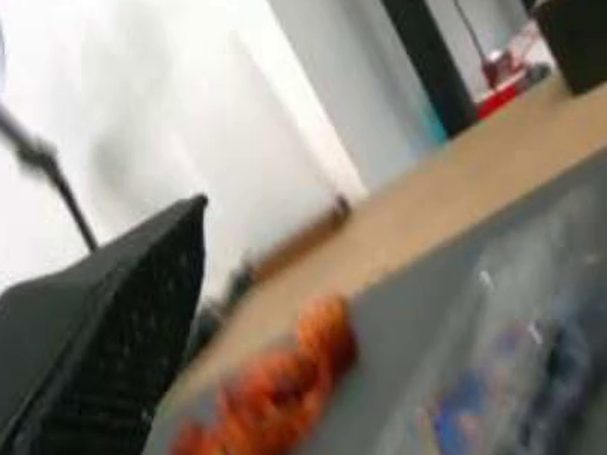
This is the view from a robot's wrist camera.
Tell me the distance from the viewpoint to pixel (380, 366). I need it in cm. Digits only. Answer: 55.8
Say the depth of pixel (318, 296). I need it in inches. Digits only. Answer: 31.8
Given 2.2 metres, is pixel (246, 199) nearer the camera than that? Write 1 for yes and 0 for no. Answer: 1
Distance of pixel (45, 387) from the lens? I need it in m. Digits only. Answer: 0.084
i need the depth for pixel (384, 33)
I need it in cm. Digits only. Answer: 108.2
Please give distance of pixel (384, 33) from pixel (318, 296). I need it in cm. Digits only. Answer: 40.0
